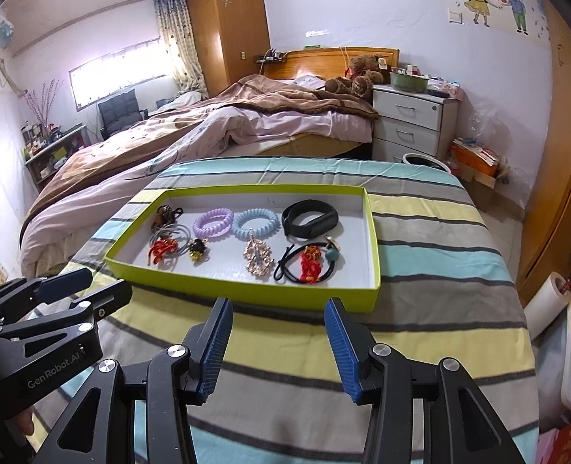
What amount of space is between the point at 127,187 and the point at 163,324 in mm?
589

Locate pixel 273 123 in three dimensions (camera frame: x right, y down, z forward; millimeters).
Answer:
(-46, -454, 948)

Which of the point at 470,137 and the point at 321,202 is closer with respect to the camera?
the point at 321,202

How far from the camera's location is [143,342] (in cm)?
17.3

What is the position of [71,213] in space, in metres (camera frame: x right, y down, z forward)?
(-0.628, -0.064, 0.506)

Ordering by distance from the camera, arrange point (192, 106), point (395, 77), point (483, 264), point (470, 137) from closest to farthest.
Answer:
point (483, 264) < point (395, 77) < point (470, 137) < point (192, 106)

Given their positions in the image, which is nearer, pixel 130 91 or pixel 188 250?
pixel 188 250

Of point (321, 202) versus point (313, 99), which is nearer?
point (321, 202)

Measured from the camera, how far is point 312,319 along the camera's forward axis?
0.186 metres

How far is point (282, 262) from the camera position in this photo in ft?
0.742

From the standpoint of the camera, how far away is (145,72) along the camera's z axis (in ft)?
6.689

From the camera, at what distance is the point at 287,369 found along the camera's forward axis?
15.4cm

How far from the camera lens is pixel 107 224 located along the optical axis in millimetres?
330

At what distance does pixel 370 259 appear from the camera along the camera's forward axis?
0.710 ft

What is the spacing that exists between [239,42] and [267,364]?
2648mm

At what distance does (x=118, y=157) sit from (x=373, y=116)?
1.211 metres

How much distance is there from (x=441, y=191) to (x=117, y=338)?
18.04 inches

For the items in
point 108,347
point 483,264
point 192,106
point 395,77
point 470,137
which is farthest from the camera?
point 192,106

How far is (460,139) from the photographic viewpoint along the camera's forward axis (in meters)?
1.116

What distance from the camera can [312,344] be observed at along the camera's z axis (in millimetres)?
168

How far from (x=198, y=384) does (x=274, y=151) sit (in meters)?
0.948

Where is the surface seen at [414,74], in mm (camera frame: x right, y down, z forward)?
(851, -1044, 1184)

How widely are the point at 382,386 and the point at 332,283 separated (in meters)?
0.152
